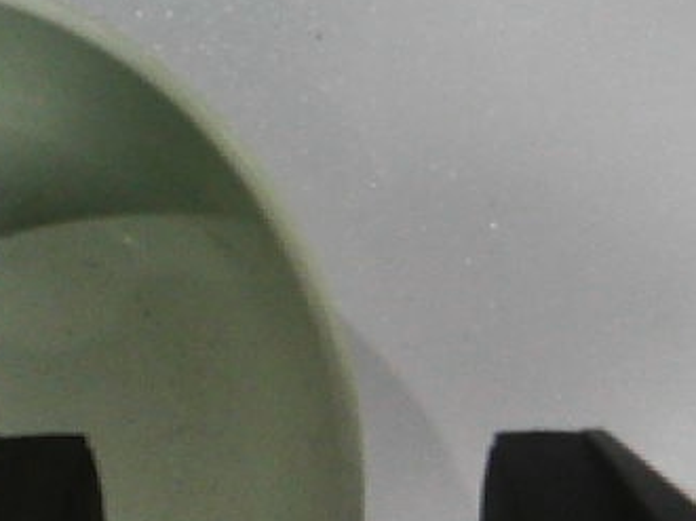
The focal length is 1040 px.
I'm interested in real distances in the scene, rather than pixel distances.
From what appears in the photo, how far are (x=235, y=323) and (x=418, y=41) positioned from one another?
0.202ft

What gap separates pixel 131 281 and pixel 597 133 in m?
0.088

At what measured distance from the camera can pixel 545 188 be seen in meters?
0.190

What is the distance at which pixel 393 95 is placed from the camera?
0.628 feet

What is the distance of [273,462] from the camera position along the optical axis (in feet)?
0.602

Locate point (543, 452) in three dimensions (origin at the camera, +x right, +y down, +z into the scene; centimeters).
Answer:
(2.0, 2.0, 10.9)

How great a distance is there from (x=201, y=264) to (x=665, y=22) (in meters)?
0.093

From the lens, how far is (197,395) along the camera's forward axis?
184 mm

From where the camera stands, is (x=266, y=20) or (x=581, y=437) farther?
(x=266, y=20)

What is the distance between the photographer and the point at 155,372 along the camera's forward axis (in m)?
0.185

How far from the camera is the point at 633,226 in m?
0.189

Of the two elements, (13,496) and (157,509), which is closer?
(13,496)

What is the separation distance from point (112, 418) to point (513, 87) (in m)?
0.094

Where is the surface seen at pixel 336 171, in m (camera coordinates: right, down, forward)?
(-0.002, -0.016, 0.191)

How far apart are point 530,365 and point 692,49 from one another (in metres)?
0.063

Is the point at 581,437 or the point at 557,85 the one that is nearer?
the point at 581,437

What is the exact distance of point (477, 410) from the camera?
0.625 ft

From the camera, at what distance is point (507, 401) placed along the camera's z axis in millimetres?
190

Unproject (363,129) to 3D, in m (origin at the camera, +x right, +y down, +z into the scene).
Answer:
(0.003, -0.024, 0.191)

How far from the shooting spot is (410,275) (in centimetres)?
19.1
